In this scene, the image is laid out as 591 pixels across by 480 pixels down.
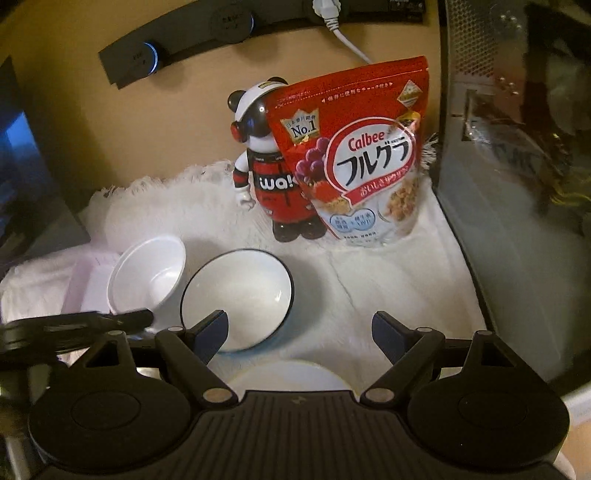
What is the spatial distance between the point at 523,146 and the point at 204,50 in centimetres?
44.7

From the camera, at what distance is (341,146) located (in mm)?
311

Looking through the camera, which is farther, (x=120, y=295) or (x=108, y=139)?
(x=108, y=139)

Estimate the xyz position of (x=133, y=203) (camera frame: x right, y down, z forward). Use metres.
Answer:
(-0.330, -0.087, 0.467)

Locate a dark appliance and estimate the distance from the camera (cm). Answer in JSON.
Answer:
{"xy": [517, 184], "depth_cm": 22.6}

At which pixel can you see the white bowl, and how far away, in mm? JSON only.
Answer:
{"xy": [147, 273], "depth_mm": 394}

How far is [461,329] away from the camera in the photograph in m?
0.278

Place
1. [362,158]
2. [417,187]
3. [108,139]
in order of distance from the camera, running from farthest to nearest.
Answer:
[108,139] > [417,187] > [362,158]

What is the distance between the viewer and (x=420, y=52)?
1.010 feet

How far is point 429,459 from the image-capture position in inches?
1.37

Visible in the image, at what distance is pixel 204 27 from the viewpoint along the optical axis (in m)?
0.279

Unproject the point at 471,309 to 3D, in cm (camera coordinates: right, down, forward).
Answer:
(19.0, 6.9, 26.2)

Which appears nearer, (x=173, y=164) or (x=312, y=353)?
(x=312, y=353)

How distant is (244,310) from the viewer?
14.29 inches

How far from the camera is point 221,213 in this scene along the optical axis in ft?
1.511

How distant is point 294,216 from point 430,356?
0.326 meters

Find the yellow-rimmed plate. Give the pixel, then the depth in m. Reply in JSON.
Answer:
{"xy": [291, 376], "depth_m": 0.238}

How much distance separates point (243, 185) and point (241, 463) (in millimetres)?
371

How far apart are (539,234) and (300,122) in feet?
0.876

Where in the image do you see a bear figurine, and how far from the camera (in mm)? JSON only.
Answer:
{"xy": [258, 166], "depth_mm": 342}

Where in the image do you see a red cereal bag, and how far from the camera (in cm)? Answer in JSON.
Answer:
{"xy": [354, 155], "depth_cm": 32.0}

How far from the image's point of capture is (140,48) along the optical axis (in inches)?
11.24

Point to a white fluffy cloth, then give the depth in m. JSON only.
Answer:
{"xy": [369, 280], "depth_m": 0.357}
